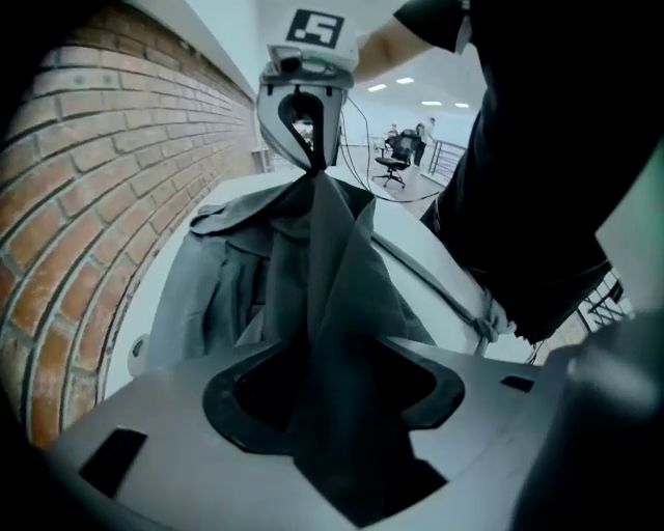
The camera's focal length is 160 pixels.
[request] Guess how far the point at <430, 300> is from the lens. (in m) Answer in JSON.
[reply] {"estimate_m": 0.182}
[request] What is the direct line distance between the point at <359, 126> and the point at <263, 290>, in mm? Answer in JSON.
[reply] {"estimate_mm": 5788}
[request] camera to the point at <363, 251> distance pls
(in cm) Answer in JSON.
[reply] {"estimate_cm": 10.6}
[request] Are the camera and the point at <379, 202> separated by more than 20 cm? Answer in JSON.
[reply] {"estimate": true}
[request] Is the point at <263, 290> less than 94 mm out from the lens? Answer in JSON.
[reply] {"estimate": false}
